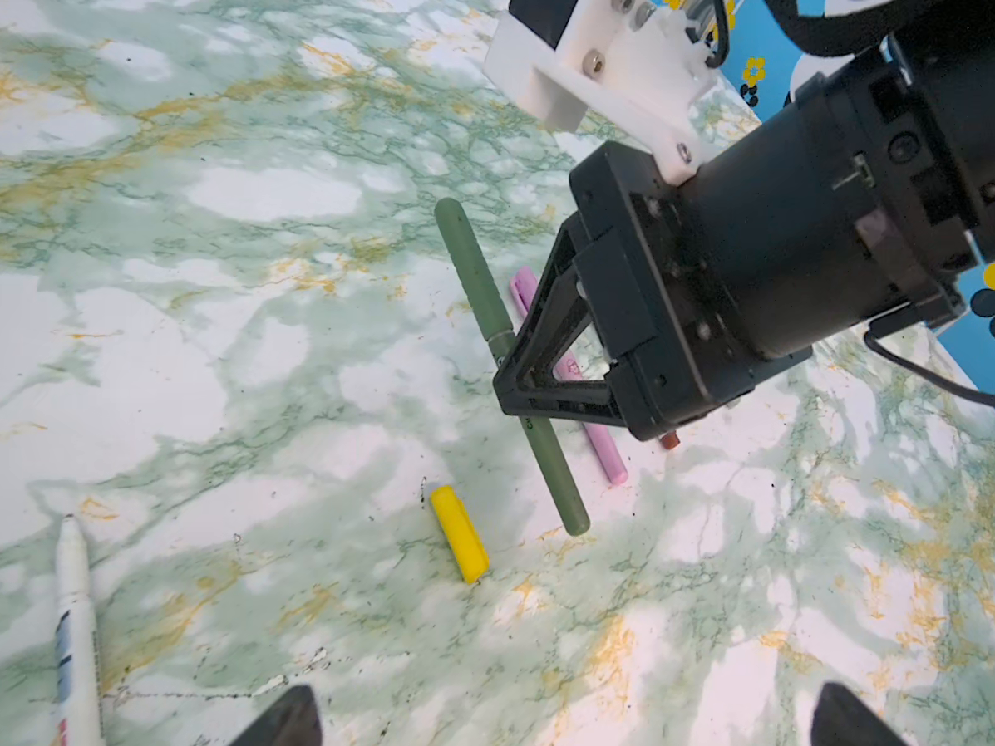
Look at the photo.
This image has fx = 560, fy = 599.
Operator: Putting the white pen at pixel column 82, row 745 and the green pen at pixel column 498, row 326 in a lunchbox without changing their sideways order in the image, on which side does the white pen at pixel column 82, row 745 end up: left or right?
Robot: left
Operator: The arm sets a ruler down so it separates the white pen at pixel column 82, row 745 from the yellow cap at pixel column 470, row 555. Which side of the ruler is the white pen at pixel column 82, row 745 on in the image, left or right?
Robot: left
